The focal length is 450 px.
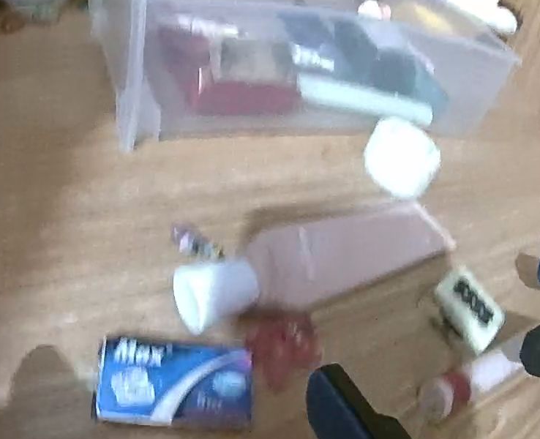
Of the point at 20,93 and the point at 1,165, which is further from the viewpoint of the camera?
the point at 20,93

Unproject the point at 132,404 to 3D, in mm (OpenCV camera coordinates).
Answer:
(-38, 54, 118)

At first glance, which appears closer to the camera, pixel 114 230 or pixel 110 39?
pixel 114 230

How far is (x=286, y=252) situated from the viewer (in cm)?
16.3

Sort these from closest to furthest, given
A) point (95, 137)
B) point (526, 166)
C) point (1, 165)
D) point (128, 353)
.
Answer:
point (128, 353)
point (1, 165)
point (95, 137)
point (526, 166)

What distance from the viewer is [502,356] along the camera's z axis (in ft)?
0.563

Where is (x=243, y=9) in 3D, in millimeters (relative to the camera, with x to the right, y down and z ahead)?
(-6, -85, 169)

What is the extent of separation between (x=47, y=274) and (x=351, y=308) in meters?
0.118

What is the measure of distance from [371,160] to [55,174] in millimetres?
159

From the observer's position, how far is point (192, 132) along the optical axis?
0.713 ft

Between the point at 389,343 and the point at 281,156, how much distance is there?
0.351ft

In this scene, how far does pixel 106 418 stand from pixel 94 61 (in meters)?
0.213

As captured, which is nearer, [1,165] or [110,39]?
[1,165]

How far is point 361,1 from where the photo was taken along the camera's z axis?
37.0 cm

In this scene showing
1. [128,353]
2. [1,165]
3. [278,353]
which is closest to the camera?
[128,353]

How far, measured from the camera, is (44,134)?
193 mm

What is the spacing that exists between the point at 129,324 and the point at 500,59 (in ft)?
0.886

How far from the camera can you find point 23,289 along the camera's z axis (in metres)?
0.139

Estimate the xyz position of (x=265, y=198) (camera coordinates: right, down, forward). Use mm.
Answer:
(-2, -9, 204)

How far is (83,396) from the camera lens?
4.80 inches

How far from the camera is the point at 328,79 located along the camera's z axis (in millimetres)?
222

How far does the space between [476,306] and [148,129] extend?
167 mm

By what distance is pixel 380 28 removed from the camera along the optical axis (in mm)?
204
